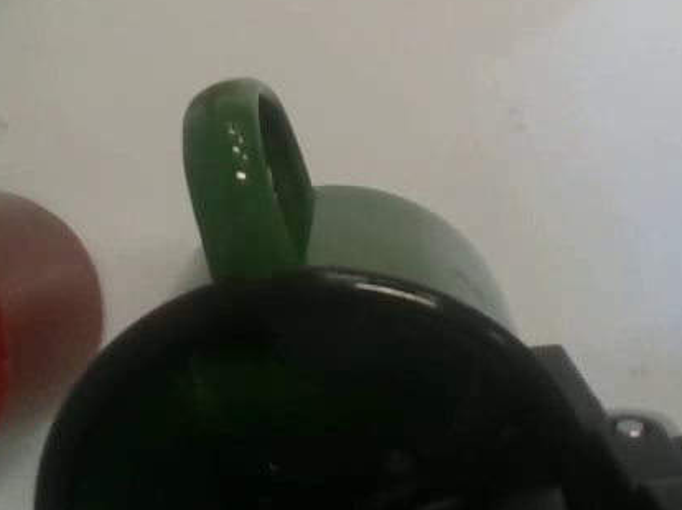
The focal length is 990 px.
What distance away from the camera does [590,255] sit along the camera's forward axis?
33.4 centimetres

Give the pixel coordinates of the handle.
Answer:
[249,178]

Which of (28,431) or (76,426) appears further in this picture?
(28,431)

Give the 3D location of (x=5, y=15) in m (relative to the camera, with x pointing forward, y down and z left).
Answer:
(0.352, -0.084, 0.118)

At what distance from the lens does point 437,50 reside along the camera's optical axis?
336mm

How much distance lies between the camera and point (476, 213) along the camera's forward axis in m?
0.34

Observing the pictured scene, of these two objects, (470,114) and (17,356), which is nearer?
(17,356)

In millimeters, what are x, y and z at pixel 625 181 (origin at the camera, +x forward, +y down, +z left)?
(331, -24, -94)

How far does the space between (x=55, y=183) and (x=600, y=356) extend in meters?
0.20

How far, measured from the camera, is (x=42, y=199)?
35.4cm

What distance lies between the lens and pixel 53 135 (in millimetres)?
352

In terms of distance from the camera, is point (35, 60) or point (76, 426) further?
point (35, 60)

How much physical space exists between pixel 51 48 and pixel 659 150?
21.1 cm

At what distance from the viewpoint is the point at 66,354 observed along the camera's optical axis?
31.5 cm

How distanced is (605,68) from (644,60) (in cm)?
1.3

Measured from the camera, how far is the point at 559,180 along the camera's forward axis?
1.094ft

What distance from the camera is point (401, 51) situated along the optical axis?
337mm

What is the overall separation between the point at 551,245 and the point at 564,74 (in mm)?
57
